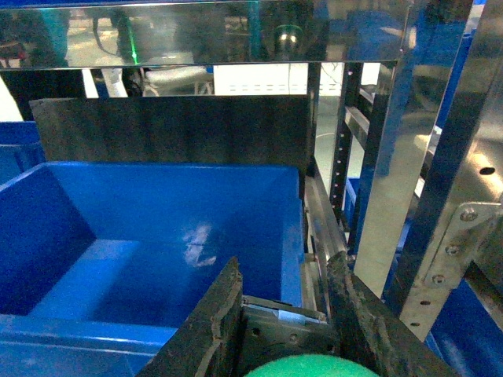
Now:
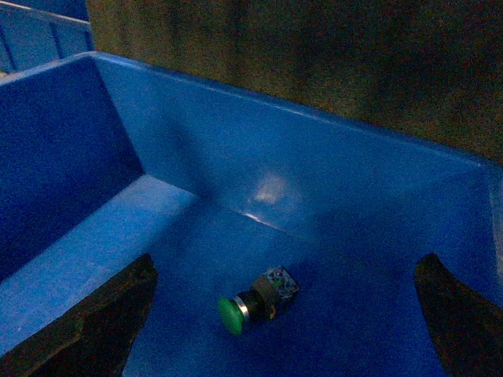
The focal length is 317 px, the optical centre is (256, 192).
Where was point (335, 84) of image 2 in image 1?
[208, 148]
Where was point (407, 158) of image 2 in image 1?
[255, 175]
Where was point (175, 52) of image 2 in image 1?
[109, 150]
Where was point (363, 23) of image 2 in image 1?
[212, 117]
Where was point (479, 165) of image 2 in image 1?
[285, 168]
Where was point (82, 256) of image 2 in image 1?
[68, 299]
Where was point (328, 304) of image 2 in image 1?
[243, 273]
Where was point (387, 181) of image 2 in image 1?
[251, 190]
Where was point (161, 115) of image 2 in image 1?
[105, 191]
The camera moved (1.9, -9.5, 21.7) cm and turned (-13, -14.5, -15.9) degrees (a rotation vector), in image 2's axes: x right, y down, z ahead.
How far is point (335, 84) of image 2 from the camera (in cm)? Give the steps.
In image 1: (208, 148)
Lens distortion: small
Without the rotation = (208, 148) rotated by (13, 14.5, 15.9) degrees = (313, 71)
Disparity in x = 313 - 335 = -22 px
Pixels from centre = 313 - 256 = 57 px
Depth = (focal length · move right - pixels from centre · move ahead) / disparity = (317 · 1.9 - 57 · 21.7) / (-22) = (602.3 - 1236.9) / (-22) = -634.6 / (-22) = 28.8 cm
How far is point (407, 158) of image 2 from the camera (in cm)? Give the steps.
In image 1: (255, 175)
Lens distortion: small
Without the rotation = (255, 175) rotated by (13, 14.5, 15.9) degrees = (353, 111)
Disparity in x = 353 - 407 = -54 px
Pixels from centre = 353 - 256 = 97 px
Depth = (focal length · move right - pixels from centre · move ahead) / disparity = (317 · 1.9 - 97 · 21.7) / (-54) = (602.3 - 2104.9) / (-54) = -1502.6 / (-54) = 27.8 cm
